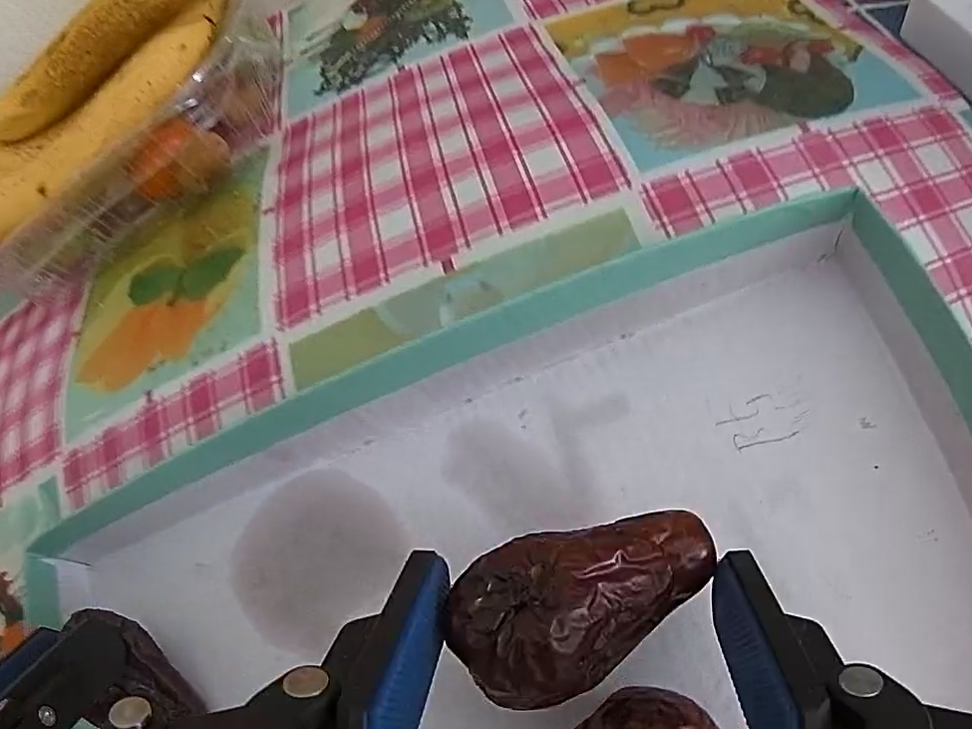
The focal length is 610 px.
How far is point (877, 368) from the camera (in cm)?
14.7
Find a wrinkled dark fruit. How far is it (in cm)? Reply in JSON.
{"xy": [547, 611], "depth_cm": 10.1}
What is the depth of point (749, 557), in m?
0.105
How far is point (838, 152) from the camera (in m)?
0.167
